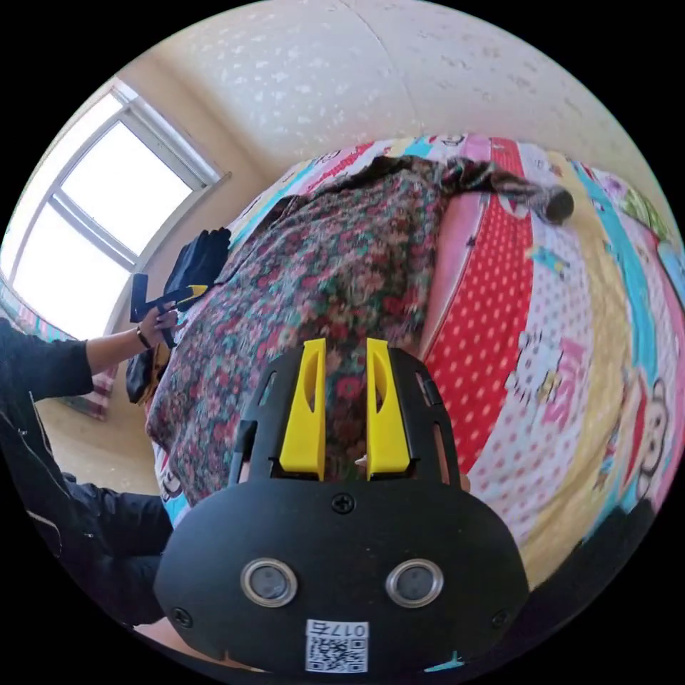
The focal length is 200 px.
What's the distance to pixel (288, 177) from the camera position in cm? about 78 cm
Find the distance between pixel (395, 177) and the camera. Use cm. about 34 cm
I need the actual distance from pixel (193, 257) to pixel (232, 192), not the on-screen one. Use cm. about 87 cm
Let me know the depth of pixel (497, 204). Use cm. about 21 cm
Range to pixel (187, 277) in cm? about 49 cm
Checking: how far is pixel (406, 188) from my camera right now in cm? about 30 cm
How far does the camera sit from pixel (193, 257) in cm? about 51 cm
